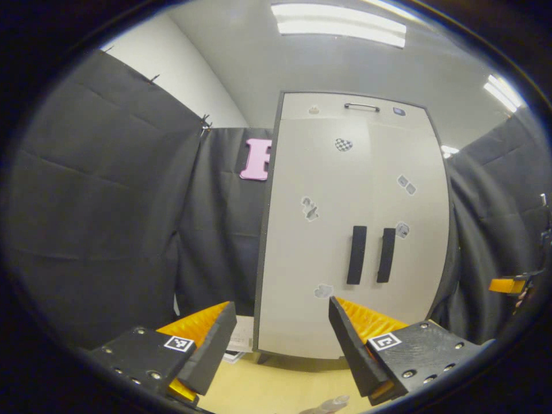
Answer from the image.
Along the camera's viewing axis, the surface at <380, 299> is 35.3cm out.
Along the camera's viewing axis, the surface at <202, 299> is 87.7cm out.
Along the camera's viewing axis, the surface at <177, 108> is 94.5cm out.
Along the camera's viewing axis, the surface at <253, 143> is 113.4cm out.
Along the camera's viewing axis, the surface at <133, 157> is 68.3cm out.
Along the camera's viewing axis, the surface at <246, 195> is 104.6cm out.
